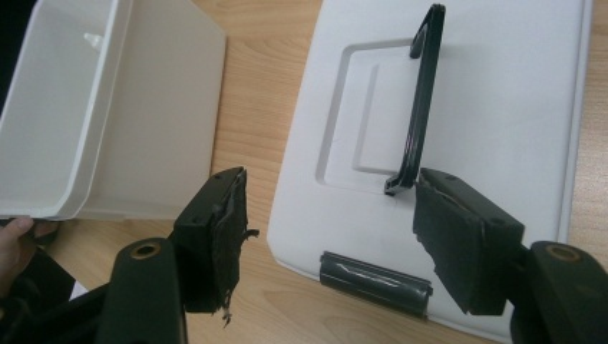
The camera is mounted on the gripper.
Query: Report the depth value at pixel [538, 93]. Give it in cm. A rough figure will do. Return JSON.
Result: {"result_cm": 17}
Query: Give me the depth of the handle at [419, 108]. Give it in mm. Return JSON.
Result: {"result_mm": 162}
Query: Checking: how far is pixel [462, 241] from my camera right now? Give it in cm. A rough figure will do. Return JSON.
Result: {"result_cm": 7}
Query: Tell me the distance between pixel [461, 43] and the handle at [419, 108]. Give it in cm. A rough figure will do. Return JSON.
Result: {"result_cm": 7}
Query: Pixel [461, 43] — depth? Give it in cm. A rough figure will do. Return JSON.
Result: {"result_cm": 20}
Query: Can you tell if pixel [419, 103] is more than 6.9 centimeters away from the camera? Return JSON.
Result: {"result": true}
